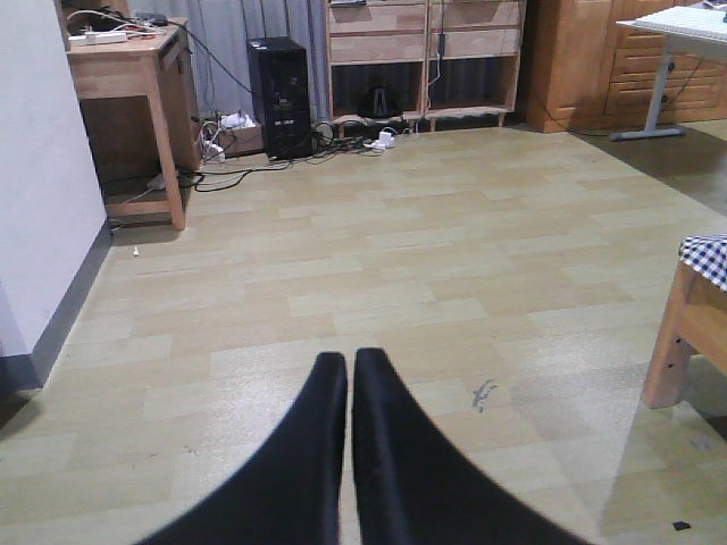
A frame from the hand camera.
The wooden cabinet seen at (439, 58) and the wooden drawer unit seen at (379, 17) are 425 mm apart.
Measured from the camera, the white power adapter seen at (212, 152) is 3128 mm away.
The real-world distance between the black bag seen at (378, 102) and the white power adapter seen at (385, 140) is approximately 294 mm.
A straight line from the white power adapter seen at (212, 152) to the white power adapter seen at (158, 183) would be 457 mm long.
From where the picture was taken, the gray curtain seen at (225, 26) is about 3389 mm away.
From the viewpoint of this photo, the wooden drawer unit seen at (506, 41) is 3342 mm away.
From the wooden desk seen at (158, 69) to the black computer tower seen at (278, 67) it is 845 mm.
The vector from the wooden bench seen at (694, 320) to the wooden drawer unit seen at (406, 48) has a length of 2481 mm.
